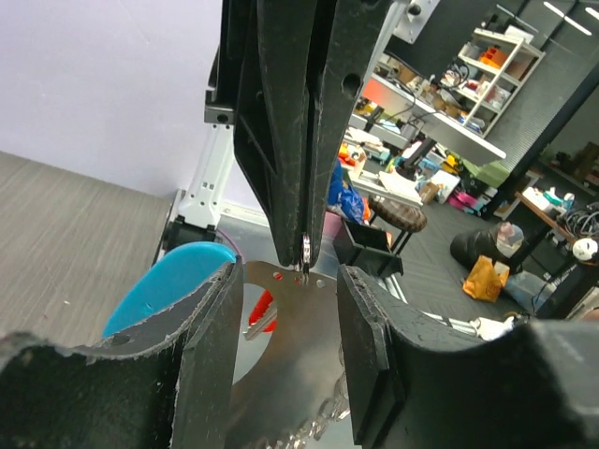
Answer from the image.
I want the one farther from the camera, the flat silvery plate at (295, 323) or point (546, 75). point (546, 75)
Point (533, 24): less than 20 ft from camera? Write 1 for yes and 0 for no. 1
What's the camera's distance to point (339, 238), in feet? 3.2 ft
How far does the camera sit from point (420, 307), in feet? 8.0 ft
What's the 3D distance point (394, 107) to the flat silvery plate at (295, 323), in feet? 3.0 ft
